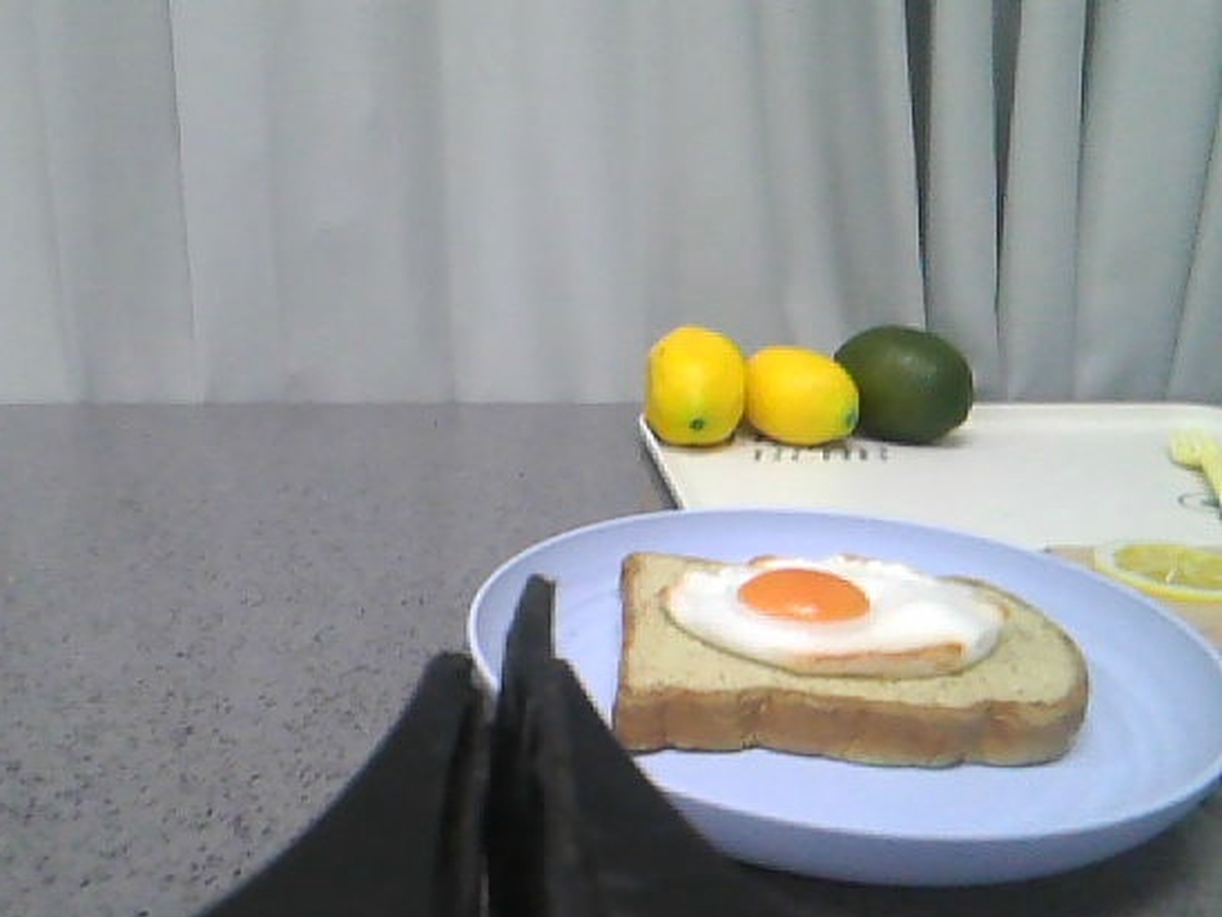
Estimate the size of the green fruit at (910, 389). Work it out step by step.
Actual size ≈ 7.3 cm
Endpoints: (891, 326), (927, 441)
Size in pixels = √((927 - 891)² + (441 - 326)²) = 121 px
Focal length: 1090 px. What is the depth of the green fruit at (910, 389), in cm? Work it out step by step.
Distance from the camera = focal length × actual size / size in pixels = 1090 × 7.3 / 121 = 65.8 cm
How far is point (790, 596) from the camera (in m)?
0.351
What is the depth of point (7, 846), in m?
0.290
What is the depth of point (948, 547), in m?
0.423
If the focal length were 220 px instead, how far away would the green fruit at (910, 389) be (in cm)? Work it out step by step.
Distance from the camera = focal length × actual size / size in pixels = 220 × 7.3 / 121 = 13.3 cm
